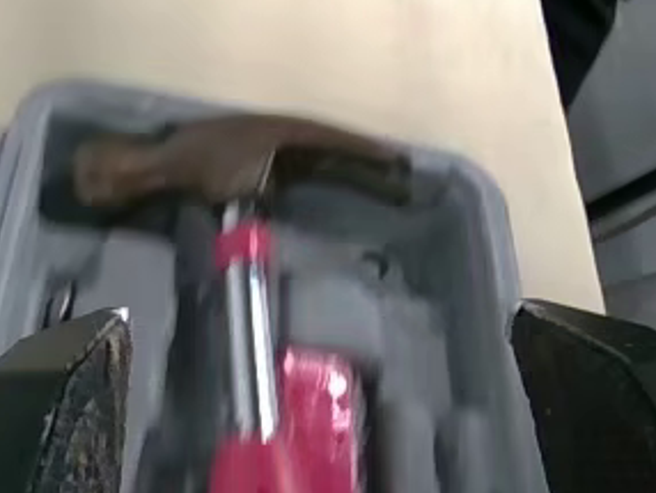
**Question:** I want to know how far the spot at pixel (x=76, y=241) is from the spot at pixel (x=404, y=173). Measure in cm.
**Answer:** Straight line: 7.8 cm.

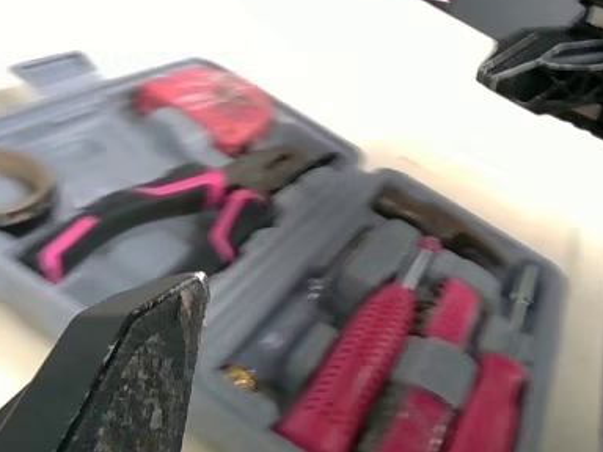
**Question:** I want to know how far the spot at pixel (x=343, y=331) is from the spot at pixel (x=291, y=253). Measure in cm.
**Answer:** Straight line: 3.9 cm.

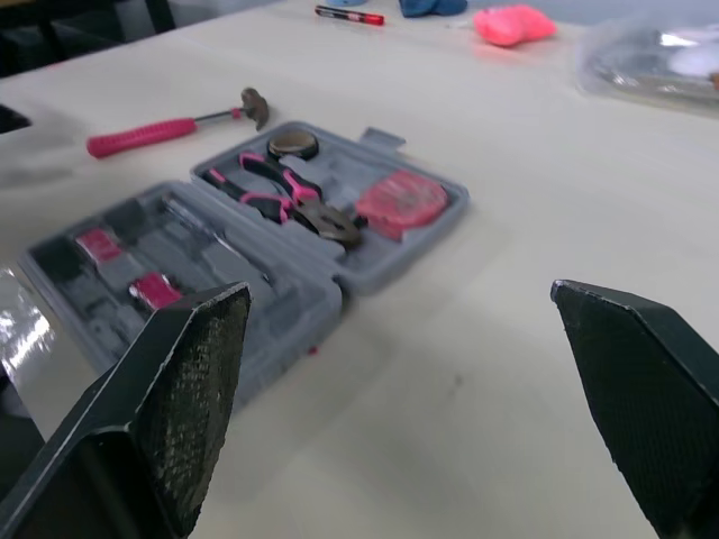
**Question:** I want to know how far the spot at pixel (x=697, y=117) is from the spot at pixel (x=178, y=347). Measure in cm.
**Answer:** Straight line: 49.3 cm.

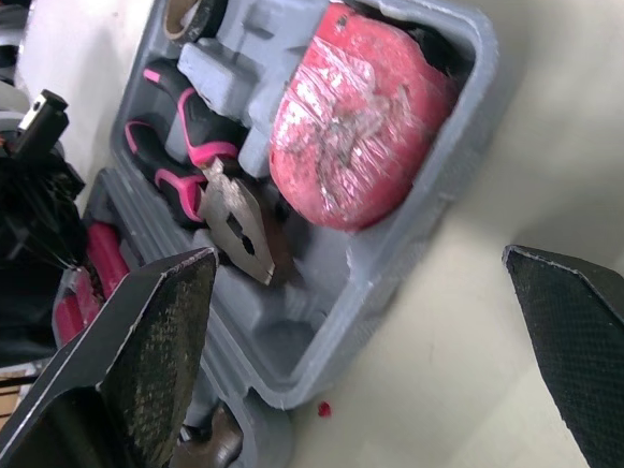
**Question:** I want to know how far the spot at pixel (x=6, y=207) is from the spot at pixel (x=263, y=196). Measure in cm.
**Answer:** Straight line: 18.5 cm.

